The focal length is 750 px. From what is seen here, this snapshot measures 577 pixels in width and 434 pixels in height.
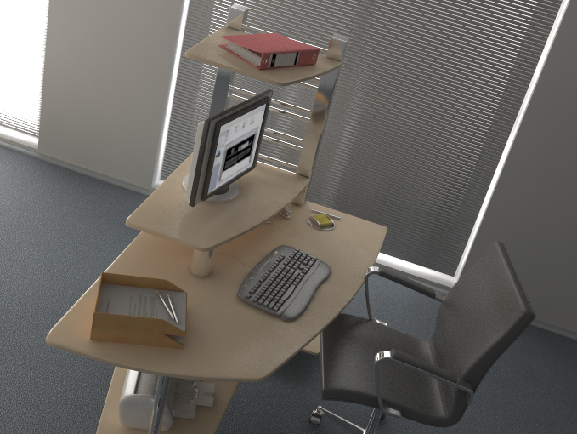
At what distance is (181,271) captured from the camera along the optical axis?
9.69ft

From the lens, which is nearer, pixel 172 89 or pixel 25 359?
pixel 25 359

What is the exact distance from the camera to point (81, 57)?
453cm

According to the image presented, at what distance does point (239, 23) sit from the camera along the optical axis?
129 inches

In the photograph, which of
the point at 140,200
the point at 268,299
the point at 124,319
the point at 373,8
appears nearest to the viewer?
the point at 124,319

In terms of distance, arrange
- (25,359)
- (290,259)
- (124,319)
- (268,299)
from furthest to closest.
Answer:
1. (25,359)
2. (290,259)
3. (268,299)
4. (124,319)

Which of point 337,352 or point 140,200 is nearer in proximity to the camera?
point 337,352

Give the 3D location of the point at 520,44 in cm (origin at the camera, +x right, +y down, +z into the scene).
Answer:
(122, -91, 392)

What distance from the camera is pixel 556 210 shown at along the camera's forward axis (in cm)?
420

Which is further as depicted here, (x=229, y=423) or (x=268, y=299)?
(x=229, y=423)

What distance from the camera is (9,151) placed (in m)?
4.90

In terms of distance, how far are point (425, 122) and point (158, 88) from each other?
5.22ft

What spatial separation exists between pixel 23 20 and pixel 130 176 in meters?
1.15

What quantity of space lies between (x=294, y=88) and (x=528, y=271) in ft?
5.69

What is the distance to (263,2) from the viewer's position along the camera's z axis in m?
4.17

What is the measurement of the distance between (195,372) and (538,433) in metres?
2.03

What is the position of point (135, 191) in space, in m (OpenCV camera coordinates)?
(-0.98, -0.16, 4.83)

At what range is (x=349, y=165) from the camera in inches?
176

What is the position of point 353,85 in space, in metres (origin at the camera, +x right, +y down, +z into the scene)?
(0.37, -0.75, 4.25)

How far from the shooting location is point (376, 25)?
4.06 m

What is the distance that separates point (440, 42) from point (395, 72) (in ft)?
0.98

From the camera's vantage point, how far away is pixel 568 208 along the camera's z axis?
13.7 ft

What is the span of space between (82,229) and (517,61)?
8.50ft
